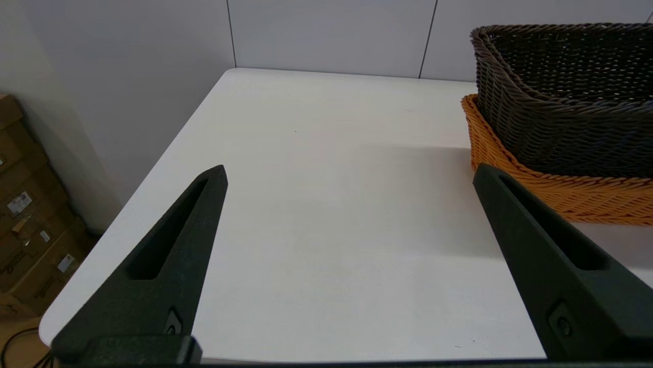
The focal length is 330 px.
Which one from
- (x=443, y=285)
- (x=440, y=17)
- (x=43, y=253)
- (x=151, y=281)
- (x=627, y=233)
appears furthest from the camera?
(x=43, y=253)

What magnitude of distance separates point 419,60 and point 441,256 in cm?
50.2

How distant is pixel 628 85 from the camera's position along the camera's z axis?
0.467 m

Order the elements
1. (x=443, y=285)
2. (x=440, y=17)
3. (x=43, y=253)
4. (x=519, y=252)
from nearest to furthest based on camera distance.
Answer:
(x=519, y=252)
(x=443, y=285)
(x=440, y=17)
(x=43, y=253)

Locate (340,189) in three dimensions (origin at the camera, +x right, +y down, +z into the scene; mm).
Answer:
(11, 2, 424)

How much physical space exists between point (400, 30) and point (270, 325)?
61.5 centimetres

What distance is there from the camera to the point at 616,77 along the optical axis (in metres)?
0.464

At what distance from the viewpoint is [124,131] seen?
0.839 metres

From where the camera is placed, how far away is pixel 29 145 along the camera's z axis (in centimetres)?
93.3

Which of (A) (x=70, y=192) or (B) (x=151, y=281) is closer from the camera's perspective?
(B) (x=151, y=281)

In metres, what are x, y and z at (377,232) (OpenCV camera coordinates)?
(0.051, 0.050, 0.371)

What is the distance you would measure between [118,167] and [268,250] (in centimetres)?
79.4

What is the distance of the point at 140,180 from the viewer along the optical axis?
37.23 inches

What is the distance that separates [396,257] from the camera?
34.7cm

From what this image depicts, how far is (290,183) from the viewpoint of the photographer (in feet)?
1.404

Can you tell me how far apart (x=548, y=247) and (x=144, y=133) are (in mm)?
941

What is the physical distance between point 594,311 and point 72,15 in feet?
2.985

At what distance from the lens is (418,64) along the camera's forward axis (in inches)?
28.01

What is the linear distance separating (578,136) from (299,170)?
314mm

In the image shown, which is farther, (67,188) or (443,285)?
(67,188)

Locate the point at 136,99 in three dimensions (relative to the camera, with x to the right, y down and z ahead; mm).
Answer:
(-465, -212, 779)

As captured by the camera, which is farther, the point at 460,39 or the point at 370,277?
the point at 460,39

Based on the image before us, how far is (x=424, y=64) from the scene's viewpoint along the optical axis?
2.335ft
